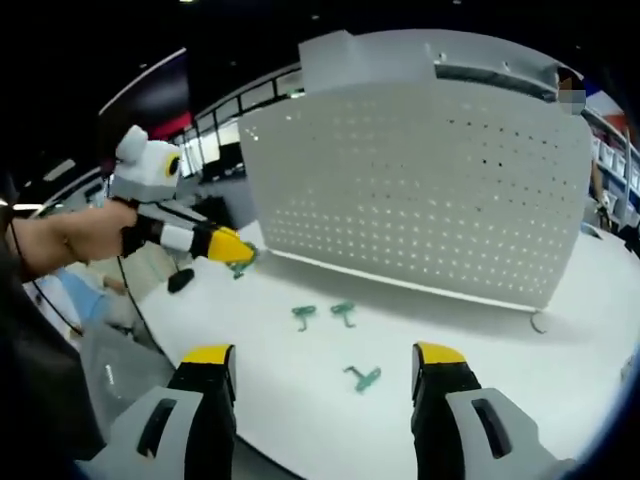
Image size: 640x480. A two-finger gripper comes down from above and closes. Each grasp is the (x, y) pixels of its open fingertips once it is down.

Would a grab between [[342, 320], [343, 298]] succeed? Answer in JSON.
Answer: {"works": true}

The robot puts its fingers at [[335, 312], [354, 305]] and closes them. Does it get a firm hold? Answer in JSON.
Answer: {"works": false, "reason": "finger_hits_object"}

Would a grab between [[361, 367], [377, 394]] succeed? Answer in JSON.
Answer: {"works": true}

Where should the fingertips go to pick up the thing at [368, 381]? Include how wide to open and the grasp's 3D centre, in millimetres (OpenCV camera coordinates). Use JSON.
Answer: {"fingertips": [[357, 364], [383, 395]], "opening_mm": 62, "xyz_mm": [62, 180, 243]}

